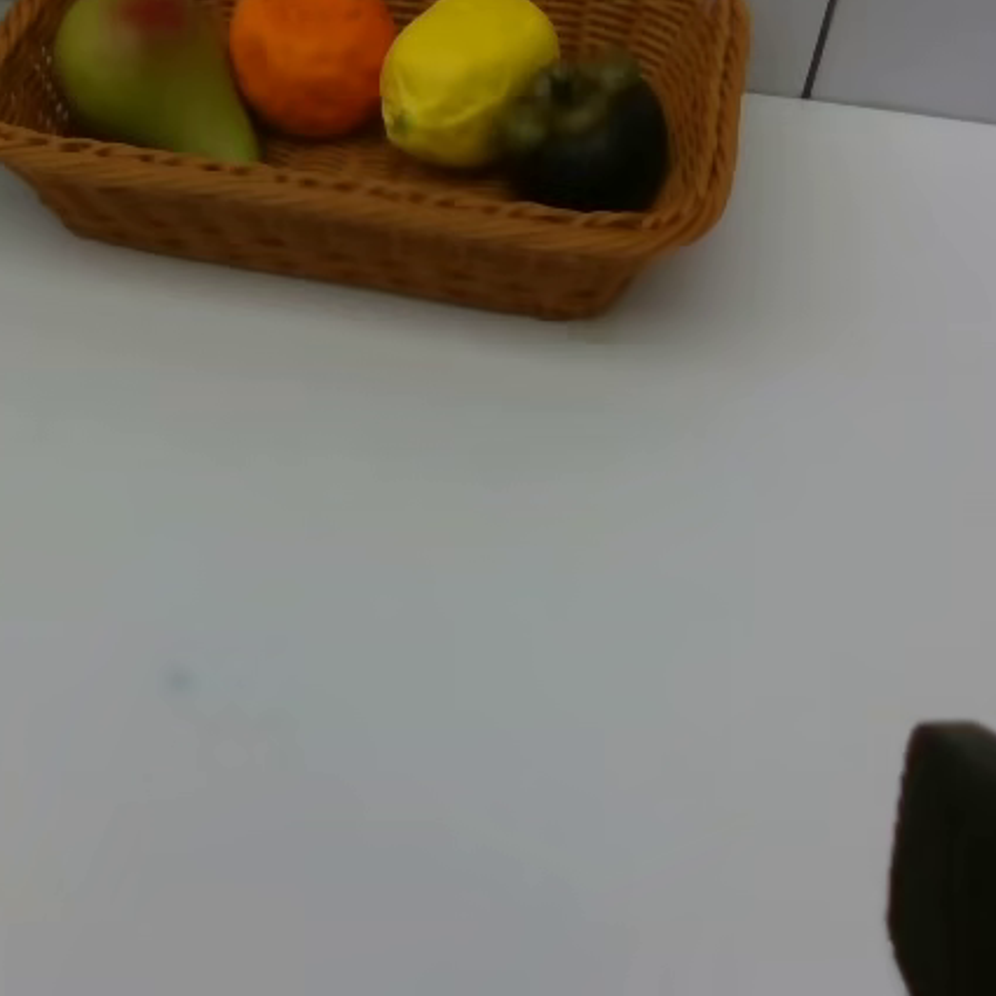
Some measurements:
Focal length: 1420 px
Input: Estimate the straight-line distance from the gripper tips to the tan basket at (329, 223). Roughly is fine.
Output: 16 inches
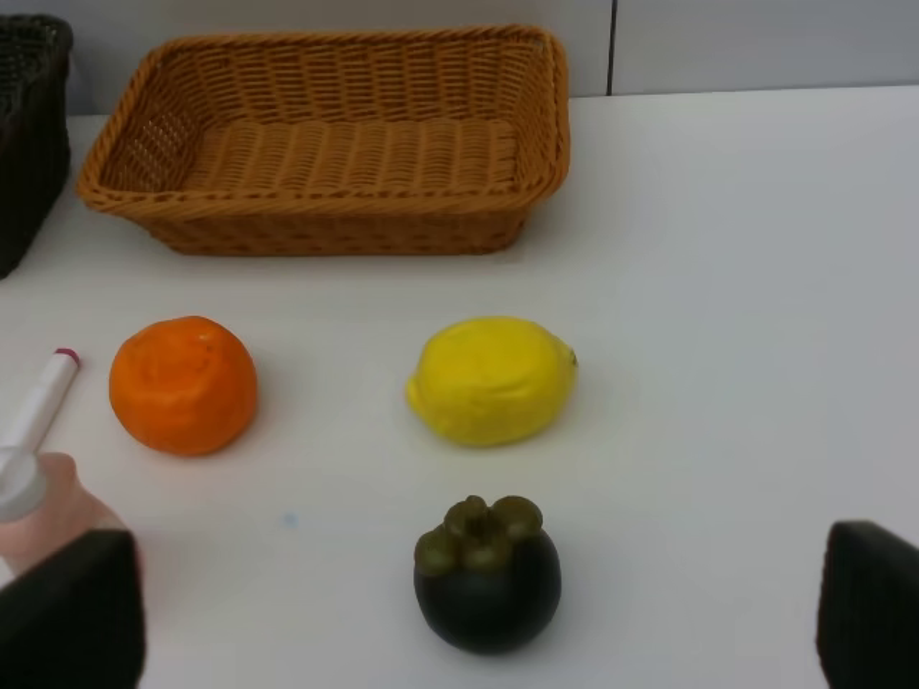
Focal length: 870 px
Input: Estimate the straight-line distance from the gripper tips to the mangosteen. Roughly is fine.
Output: 10 inches
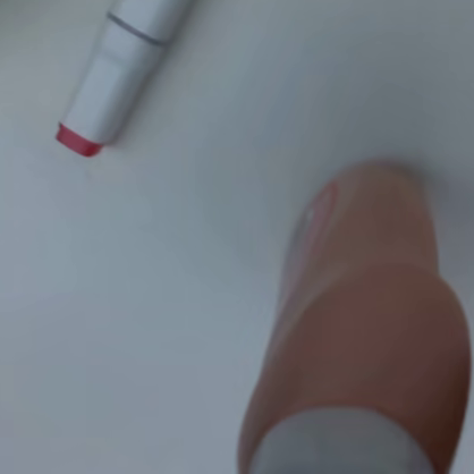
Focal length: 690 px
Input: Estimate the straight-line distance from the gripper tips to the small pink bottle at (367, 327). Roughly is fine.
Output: 1 inch
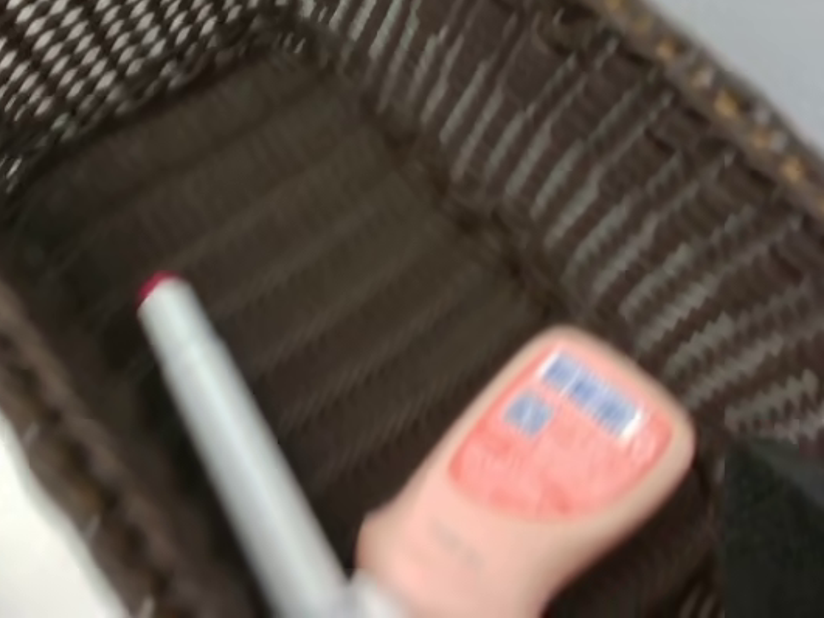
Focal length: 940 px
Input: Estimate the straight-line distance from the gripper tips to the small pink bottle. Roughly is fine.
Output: 6 inches
